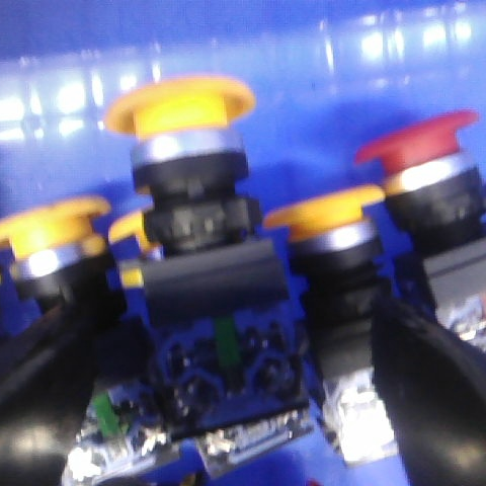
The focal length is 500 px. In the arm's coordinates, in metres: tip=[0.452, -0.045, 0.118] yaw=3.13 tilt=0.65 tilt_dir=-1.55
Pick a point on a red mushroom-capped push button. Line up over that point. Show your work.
Red mushroom-capped push button: at (427, 141)
Spot straight below the gripper: (225, 364)
Error right in the image ≈ 0.057 m
Error up in the image ≈ 0.065 m
Image right, in the arm's axes = (cos(yaw), sin(yaw)) = (cos(3.13), sin(3.13)) = (-1.000, 0.012)
Image up, in the arm's axes = (-sin(yaw), cos(yaw)) = (-0.012, -1.000)
Move = error right × image right + error up × image up = 0.057 × (-1.000, 0.012) + 0.065 × (-0.012, -1.000) = (-0.058, -0.064) m
New position = tip + move = (0.452, -0.045) + (-0.058, -0.064) = (0.394, -0.109) m
Length of the move = √((-0.058)² + (-0.064)²) = 0.086 m
Lined up already (within 0.02 m)? 0.086 ≥ 0.02, so no
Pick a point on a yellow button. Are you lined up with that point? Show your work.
Yellow button: at (309, 218)
Spot straight below the gripper: (225, 364)
Error right in the image ≈ 0.024 m
Error up in the image ≈ 0.041 m
Image right, in the arm's axes = (cos(yaw), sin(yaw)) = (cos(3.13), sin(3.13)) = (-1.000, 0.012)
Image up, in the arm's axes = (-sin(yaw), cos(yaw)) = (-0.012, -1.000)
Move = error right × image right + error up × image up = 0.024 × (-1.000, 0.012) + 0.041 × (-0.012, -1.000) = (-0.024, -0.041) m
New position = tip + move = (0.452, -0.045) + (-0.024, -0.041) = (0.428, -0.086) m
Length of the move = √((-0.024)² + (-0.041)²) = 0.048 m
Lined up (within 0.02 m)? 0.048 ≥ 0.02, so no
